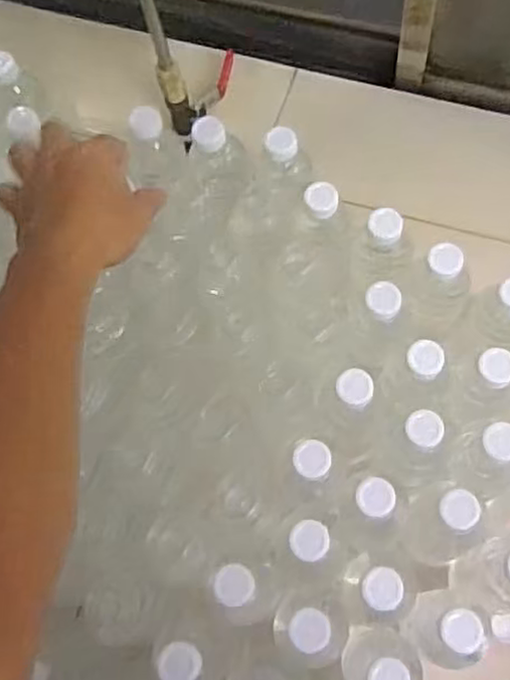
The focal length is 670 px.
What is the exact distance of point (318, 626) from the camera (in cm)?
43.2

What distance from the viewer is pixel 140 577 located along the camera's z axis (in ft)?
1.608

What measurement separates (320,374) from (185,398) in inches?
4.48

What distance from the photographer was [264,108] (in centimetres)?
81.4

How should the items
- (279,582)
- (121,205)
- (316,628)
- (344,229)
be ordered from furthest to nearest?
(344,229) → (279,582) → (121,205) → (316,628)

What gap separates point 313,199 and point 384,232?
64 mm

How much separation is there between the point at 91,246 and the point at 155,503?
0.195 metres

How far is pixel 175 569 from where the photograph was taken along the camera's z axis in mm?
501

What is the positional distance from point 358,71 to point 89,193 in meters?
0.486

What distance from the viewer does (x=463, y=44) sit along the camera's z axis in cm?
72.3

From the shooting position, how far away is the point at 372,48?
31.19 inches

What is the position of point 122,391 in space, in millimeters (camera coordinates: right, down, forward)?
(-101, 41, 521)

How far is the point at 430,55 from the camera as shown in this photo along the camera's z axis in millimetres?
743

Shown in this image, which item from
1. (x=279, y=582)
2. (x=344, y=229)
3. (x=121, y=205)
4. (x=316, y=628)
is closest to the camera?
(x=316, y=628)

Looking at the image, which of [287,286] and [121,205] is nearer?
[121,205]

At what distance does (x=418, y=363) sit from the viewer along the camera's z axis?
491mm

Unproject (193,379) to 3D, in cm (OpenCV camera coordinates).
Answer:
(-4.7, 3.2, 52.8)

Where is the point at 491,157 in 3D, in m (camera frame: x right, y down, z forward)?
(0.290, -0.221, 0.820)

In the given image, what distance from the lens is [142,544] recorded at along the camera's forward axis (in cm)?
49.7

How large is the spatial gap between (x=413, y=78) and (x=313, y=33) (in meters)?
0.132

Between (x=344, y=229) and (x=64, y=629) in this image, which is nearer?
(x=64, y=629)

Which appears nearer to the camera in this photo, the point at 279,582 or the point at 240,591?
the point at 240,591

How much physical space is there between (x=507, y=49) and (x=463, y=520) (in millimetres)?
530
